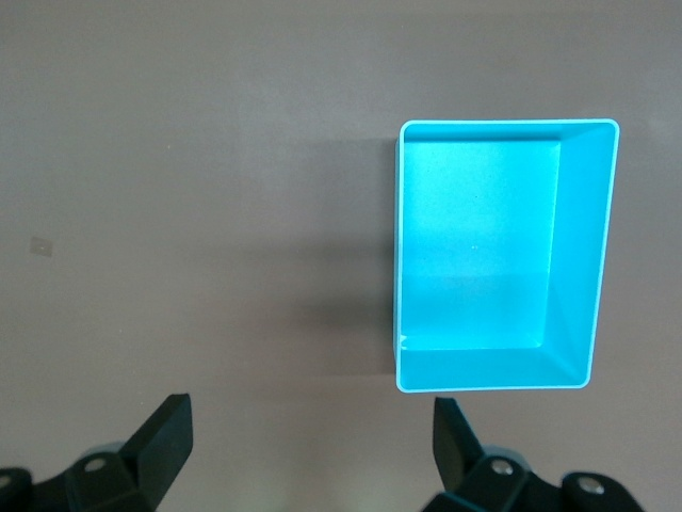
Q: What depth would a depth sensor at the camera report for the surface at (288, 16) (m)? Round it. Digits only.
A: 0.51
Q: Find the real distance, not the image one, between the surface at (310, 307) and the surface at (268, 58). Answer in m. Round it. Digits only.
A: 0.33
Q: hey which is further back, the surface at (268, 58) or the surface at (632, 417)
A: surface at (632, 417)
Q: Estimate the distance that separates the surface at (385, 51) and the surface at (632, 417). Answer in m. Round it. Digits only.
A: 0.65
